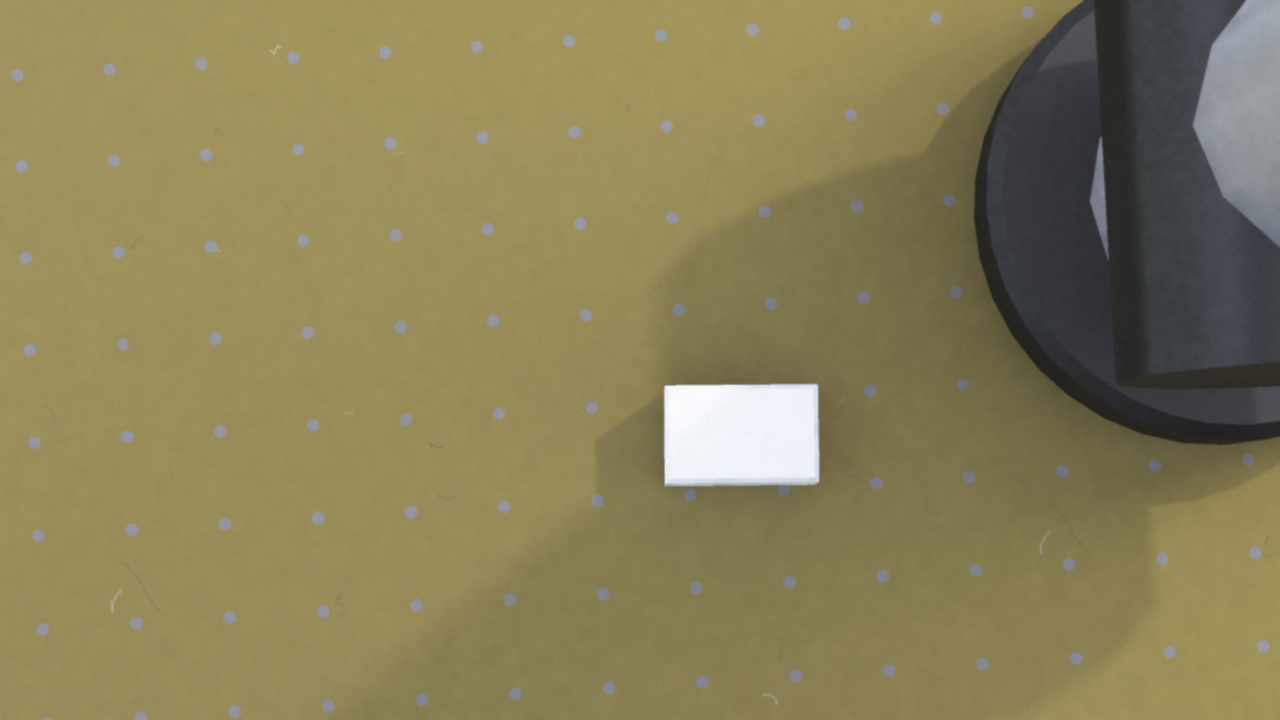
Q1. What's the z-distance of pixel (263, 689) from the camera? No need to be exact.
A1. That's 75 cm.

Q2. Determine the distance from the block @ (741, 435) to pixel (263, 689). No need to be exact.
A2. Somewhere around 15 cm.

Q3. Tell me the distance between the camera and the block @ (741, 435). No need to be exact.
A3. It's 73 cm away.

